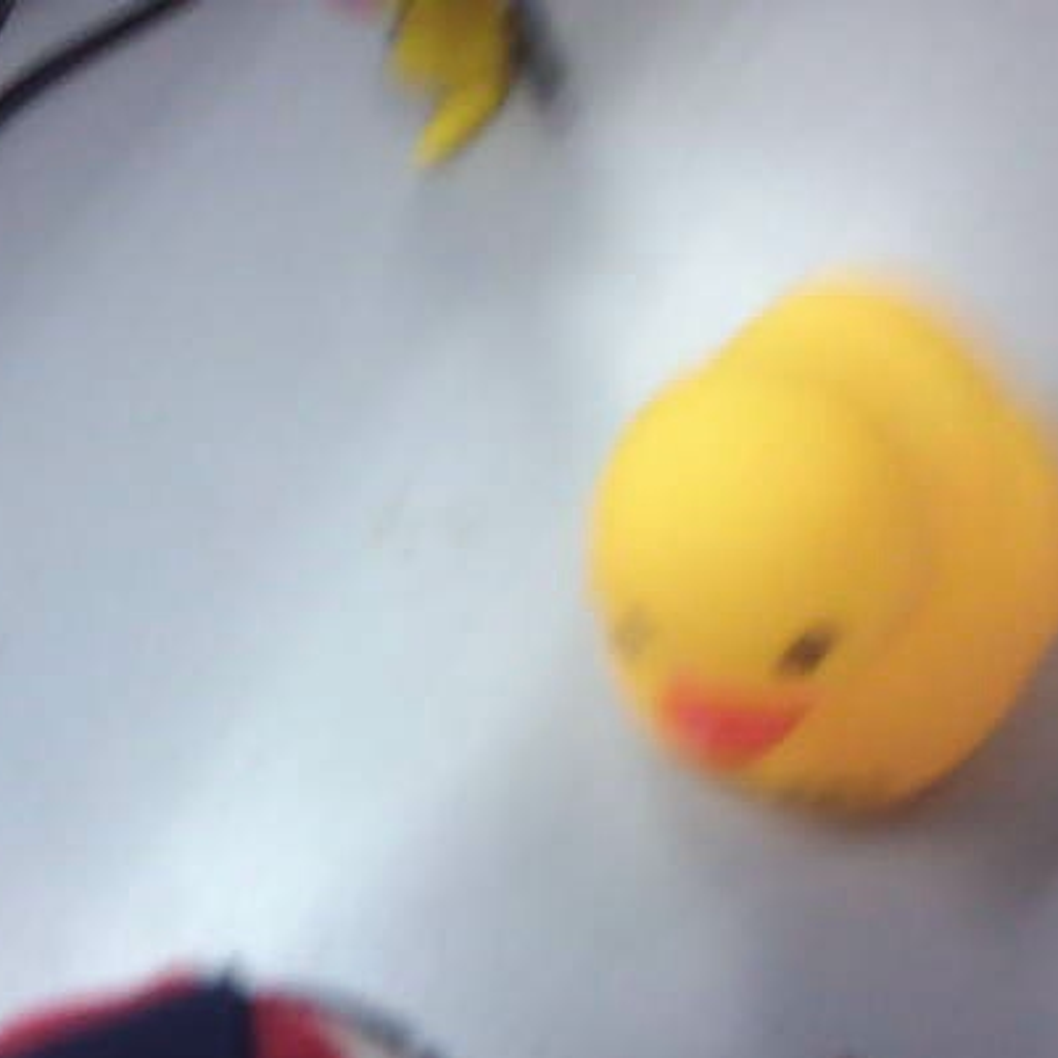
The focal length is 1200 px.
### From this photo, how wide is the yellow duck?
1.8 in

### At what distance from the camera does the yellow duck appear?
3.6 in

